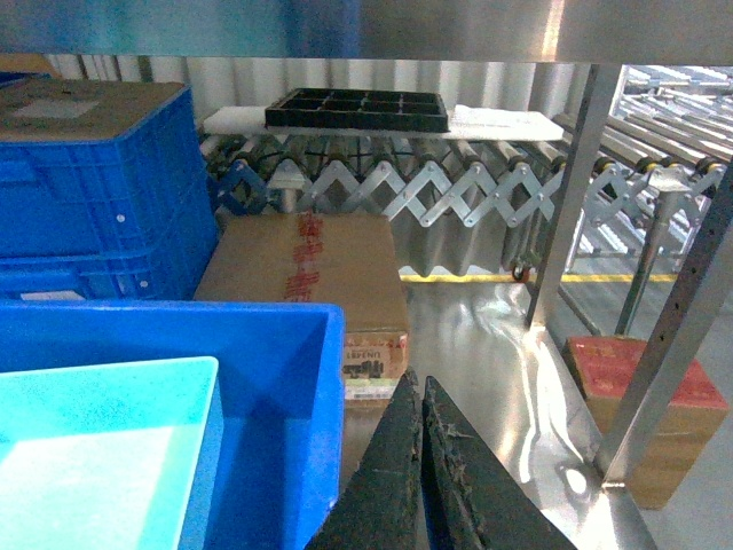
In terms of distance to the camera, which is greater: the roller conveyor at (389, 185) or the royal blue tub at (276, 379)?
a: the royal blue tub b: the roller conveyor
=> b
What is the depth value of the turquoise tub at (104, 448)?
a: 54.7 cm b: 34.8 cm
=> a
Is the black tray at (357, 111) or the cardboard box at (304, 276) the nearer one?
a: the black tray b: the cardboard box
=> b
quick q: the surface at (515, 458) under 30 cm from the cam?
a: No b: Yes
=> a
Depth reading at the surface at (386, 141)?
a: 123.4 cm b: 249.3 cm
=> a
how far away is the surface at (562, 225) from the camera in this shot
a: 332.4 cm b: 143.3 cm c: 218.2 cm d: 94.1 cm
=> d
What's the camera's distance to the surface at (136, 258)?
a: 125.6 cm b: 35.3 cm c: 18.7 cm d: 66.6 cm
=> d
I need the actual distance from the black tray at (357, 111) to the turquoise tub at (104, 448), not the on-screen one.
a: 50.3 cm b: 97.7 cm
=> b
